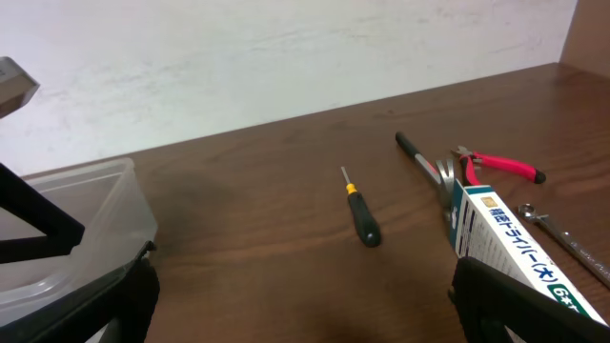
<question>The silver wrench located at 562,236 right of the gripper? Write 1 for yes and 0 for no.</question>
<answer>1</answer>
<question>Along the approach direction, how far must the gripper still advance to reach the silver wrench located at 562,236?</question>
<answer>154 mm.</answer>
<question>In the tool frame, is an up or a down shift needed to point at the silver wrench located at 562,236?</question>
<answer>Down.</answer>
